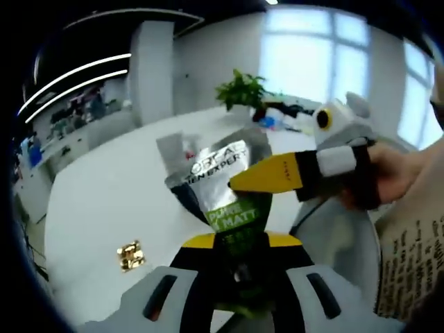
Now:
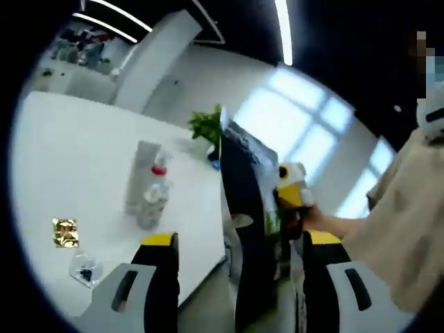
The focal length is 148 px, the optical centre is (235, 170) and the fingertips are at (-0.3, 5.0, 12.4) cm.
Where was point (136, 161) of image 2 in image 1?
[164, 159]
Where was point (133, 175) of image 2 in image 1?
[168, 174]
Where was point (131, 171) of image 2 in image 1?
[166, 171]
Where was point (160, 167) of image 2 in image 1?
[194, 151]
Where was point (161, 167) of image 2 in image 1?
[194, 151]
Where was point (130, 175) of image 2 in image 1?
[167, 175]
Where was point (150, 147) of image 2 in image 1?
[171, 140]
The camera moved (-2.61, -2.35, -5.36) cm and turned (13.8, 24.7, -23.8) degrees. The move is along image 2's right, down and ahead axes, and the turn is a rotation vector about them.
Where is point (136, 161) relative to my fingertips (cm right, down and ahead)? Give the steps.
Same point in image 1: (164, 159)
Lens distortion: too large to triangulate
Depth by eye ~ 23.5 cm
Right of the camera ~ -19.0 cm
Down from the camera ~ -1.8 cm
From the fingertips = (right, down, depth) - fingertips = (-19.0, -1.8, 23.5) - (-0.3, 5.0, 12.4) = (-18.7, -6.8, 11.1) cm
Between the fingers? no
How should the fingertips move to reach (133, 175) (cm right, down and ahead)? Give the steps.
Same point in image 1: (168, 174)
Lens distortion: too large to triangulate
Depth by eye ~ 24.5 cm
Right of the camera ~ -20.6 cm
Down from the camera ~ 1.1 cm
From the fingertips = (right, down, depth) - fingertips = (-20.6, 1.1, 24.5) - (-0.3, 5.0, 12.4) = (-20.3, -3.9, 12.1) cm
Between the fingers? no
